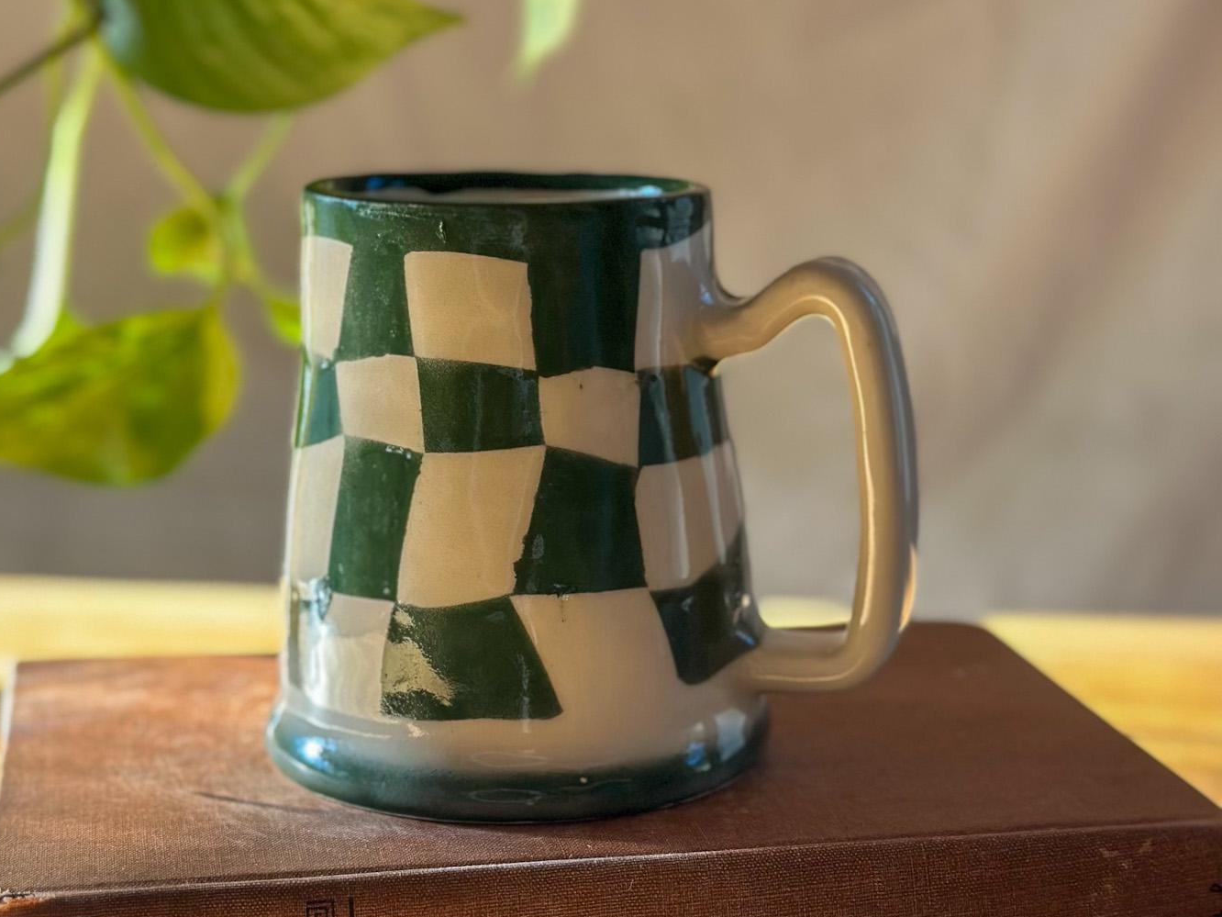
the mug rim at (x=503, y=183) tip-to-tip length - 7.6 cm
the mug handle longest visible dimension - 7.5 cm
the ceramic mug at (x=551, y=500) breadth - 10.7 cm
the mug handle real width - 3.9 cm
